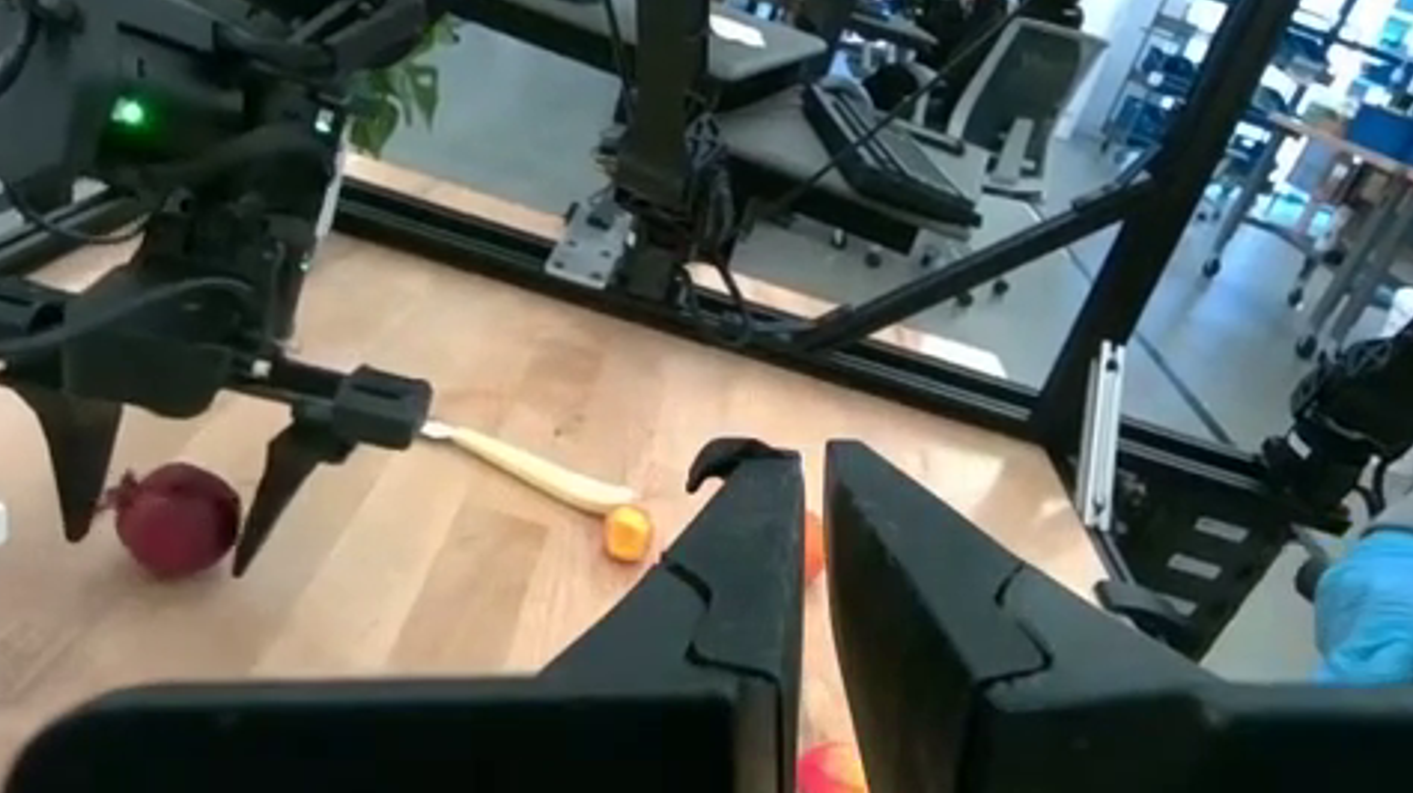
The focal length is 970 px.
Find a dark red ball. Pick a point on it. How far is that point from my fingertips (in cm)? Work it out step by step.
Where the fingertips would meet: at (806, 473), depth ≈ 11.0 cm
Dark red ball: at (177, 505), depth ≈ 40.1 cm
Forward = object depth - fingertip depth = 40.1 - 11.0 = 29.1 cm
Right of the fingertips ≈ -23.6 cm
Down from the fingertips ≈ 6.5 cm
Total distance = √(forward² + right² + down²) = √(29.1² + (-23.6)² + 6.5²) = 38.0 cm
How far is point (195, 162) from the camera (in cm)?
34.4
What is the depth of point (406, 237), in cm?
76.8
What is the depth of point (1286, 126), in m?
4.663
